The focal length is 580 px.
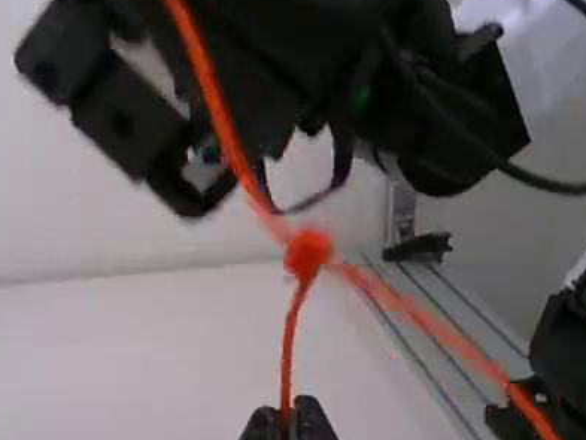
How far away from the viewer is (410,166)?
25.3 cm

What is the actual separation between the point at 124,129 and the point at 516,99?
18.5 centimetres

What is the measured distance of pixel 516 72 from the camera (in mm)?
263

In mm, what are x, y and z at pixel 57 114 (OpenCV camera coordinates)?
(-326, -146, 798)

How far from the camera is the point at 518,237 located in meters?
1.076

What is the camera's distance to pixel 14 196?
0.825 metres

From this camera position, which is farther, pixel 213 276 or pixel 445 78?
pixel 213 276

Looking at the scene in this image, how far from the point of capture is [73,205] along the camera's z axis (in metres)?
0.849

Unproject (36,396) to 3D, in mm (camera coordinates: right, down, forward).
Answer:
(-274, 188, 613)

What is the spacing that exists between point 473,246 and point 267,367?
54.0 cm

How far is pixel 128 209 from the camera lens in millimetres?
870

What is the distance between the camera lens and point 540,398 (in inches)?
20.07

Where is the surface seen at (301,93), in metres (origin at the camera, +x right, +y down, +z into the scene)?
(0.002, -0.030, 0.137)

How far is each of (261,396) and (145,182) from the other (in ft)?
1.628

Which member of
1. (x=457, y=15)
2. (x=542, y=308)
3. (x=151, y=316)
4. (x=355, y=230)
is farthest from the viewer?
(x=542, y=308)

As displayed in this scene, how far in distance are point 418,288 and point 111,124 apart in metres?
0.673

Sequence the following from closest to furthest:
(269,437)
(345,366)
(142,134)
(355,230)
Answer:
(269,437), (142,134), (345,366), (355,230)

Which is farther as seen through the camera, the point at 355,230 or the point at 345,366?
the point at 355,230

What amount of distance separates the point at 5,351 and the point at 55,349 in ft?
0.200

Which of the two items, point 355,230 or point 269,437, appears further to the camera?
point 355,230

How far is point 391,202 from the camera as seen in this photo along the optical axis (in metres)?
0.922

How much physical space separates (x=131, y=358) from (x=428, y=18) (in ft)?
1.847

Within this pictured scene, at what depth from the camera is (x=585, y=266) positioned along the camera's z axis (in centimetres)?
40.3
